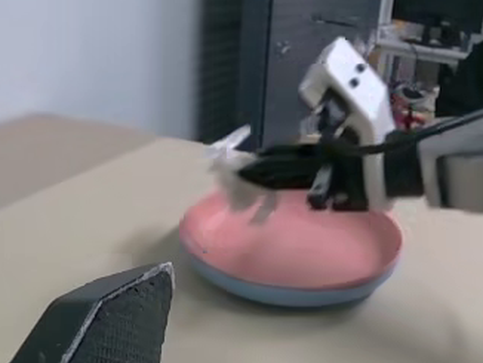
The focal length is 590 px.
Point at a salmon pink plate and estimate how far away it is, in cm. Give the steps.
Pixel: (302, 255)
Edges: (185, 248), (400, 248)
Span in the image = 400 − 185 = 215 px
Real span ≈ 17.9 cm
Distance from the camera = focal length × real span / span in the image = 590 × 17.9 / 215 = 49.1 cm
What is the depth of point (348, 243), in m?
0.540
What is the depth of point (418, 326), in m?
0.441
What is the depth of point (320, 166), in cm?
41.6
